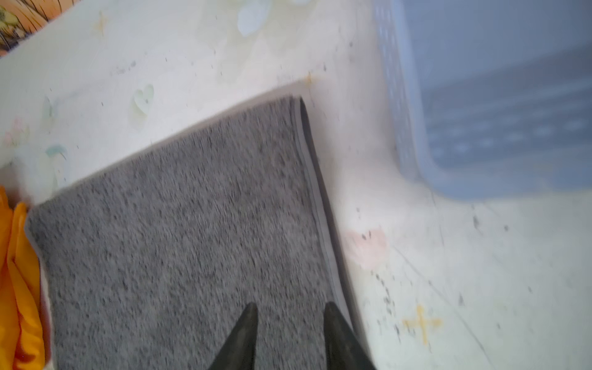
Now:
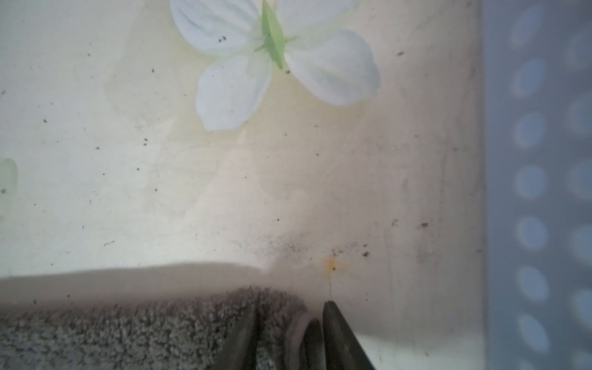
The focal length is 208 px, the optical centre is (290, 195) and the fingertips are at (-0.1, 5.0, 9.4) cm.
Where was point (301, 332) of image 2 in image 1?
[298, 109]
